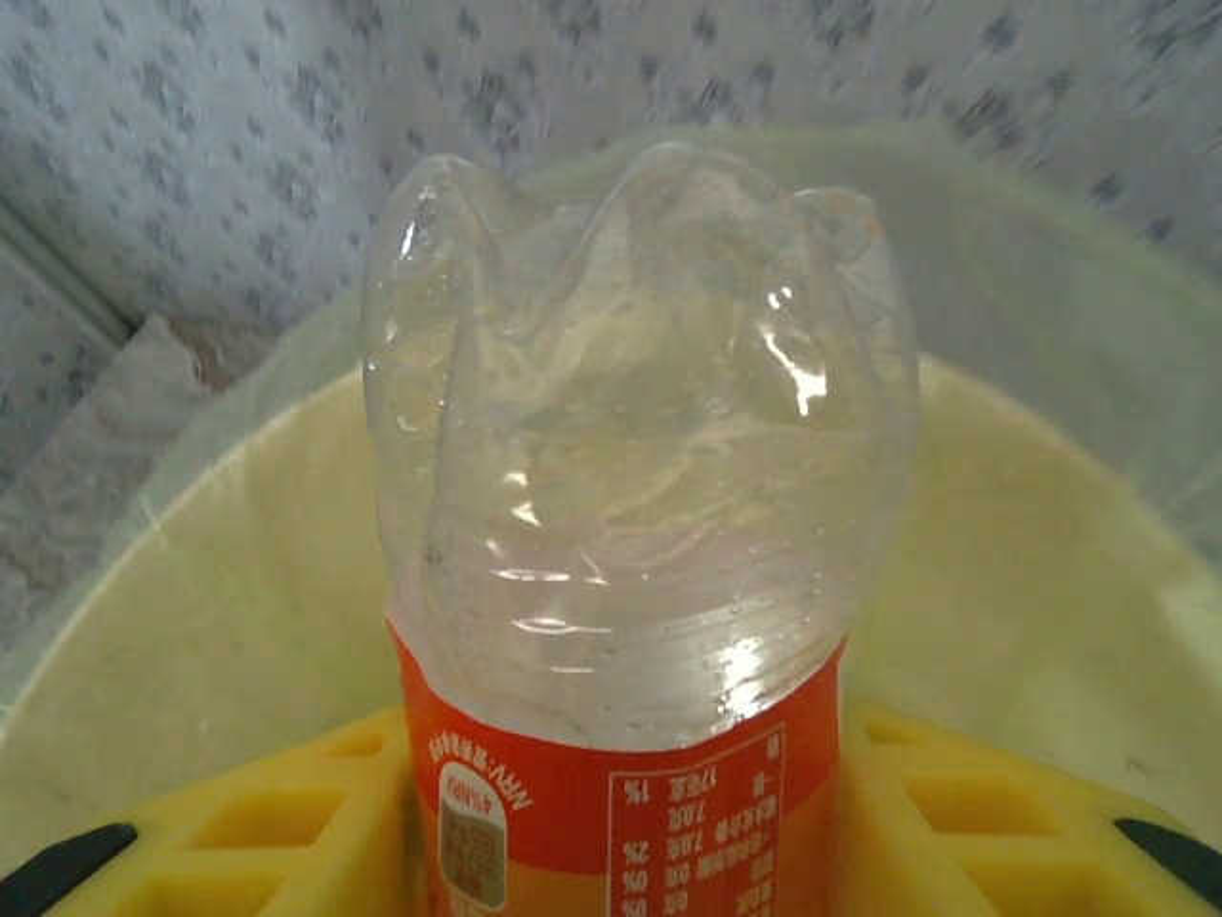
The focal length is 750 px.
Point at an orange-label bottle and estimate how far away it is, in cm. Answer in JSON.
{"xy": [718, 826], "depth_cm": 6.3}
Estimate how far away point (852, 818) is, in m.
0.068
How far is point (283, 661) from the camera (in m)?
0.230
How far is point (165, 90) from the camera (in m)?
0.455
